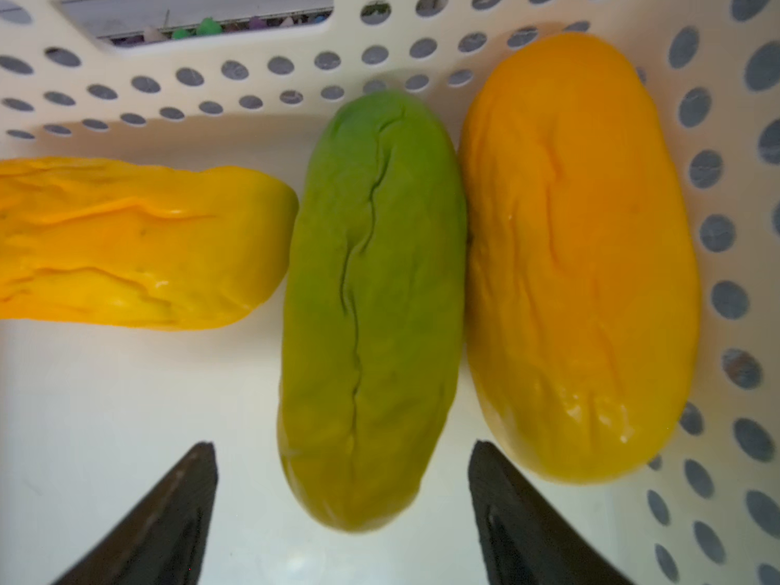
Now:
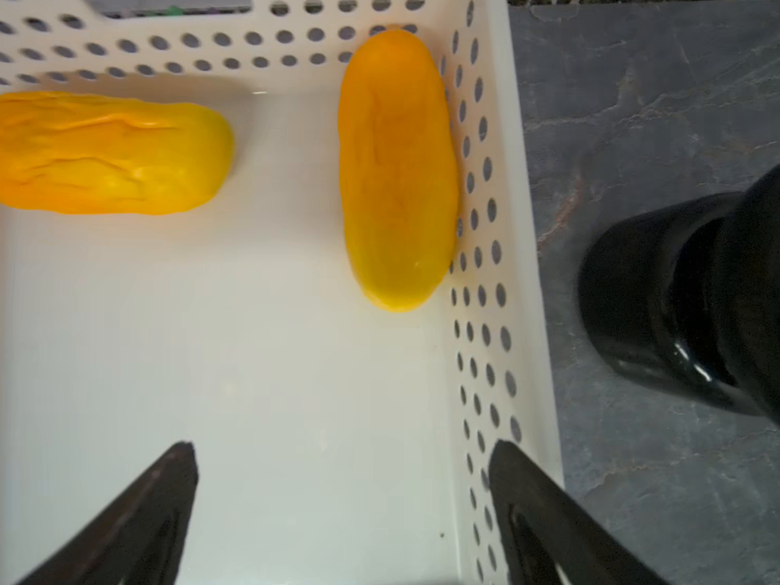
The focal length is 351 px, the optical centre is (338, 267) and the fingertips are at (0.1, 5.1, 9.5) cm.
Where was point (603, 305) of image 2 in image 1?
out of view
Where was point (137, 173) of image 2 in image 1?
[159, 289]
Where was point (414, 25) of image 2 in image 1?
[588, 23]
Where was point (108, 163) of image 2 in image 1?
[117, 277]
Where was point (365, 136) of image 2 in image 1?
[535, 223]
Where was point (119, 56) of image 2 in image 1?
[134, 98]
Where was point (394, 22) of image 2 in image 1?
[556, 20]
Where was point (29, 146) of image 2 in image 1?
[5, 251]
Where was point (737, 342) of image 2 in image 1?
out of view
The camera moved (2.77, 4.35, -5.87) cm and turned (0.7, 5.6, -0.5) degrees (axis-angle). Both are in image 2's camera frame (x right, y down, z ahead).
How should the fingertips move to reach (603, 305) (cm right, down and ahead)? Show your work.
Same point in image 1: out of view, so can't triangulate
Estimated depth ≈ 17.5 cm
Right of the camera = (x - centre x) · depth / focal length = (603 - 338) · 17.5 / 351 = 13.2 cm
Down from the camera = (y - centre y) · depth / focal length = (305 - 267) · 17.5 / 351 = 1.9 cm
Offset = (right, down, depth) - fingertips = (13.2, 1.9, 17.5) - (0.1, 5.1, 9.5) = (13.1, -3.2, 8.0) cm
Between the fingers? no
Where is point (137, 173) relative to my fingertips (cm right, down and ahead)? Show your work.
Same point in image 1: (159, 289)
Lens distortion: small
Without the rotation = (159, 289) rotated by (-0.7, -5.6, 0.5) degrees = (113, 293)
Parallax in y = 293 - 173 = 120 px
Pixels from centre = 293 - 267 = 26 px
Depth = (focal length · move down - pixels from centre · move ahead) / parallax = (351 · 4.35 - 26 · (-5.87)) / 120 = (1526.85 - (-152.62)) / 120 = 1679.47 / 120 = 14.0 cm
Right of the camera ≈ -8.0 cm
Down from the camera ≈ -3.5 cm
Offset = (right, down, depth) - fingertips = (-8.0, -3.5, 14.0) - (0.1, 5.1, 9.5) = (-8.1, -8.6, 4.5) cm
Between the fingers? no
